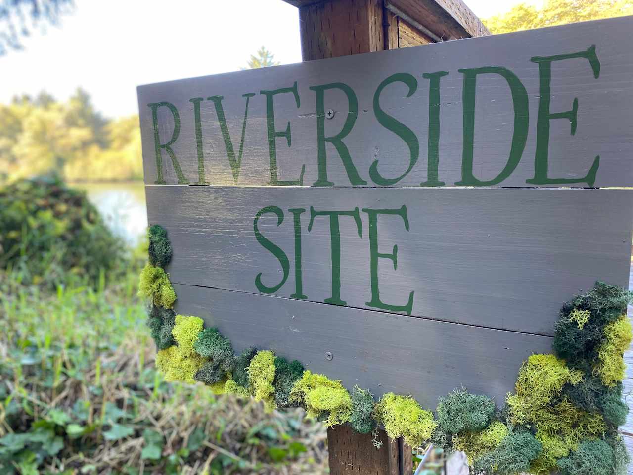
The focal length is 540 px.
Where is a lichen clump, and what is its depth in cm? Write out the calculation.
Position in the image: (405, 418)
Endpoints: (379, 402), (431, 435)
Size in the image = √((431 - 379)² + (435 - 402)²) = 62 px
Actual size ≈ 6.5 cm
Distance from the camera = focal length × actual size / size in the image = 540 × 6.5 / 62 = 56.6 cm
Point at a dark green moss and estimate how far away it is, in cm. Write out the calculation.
Position in the image: (465, 411)
Endpoints: (437, 415), (495, 407)
Size in the image = √((495 - 437)² + (415 - 407)²) = 59 px
Actual size ≈ 5.8 cm
Distance from the camera = focal length × actual size / size in the image = 540 × 5.8 / 59 = 53.1 cm
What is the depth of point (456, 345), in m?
0.546
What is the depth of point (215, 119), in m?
0.654
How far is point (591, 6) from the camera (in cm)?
56.2
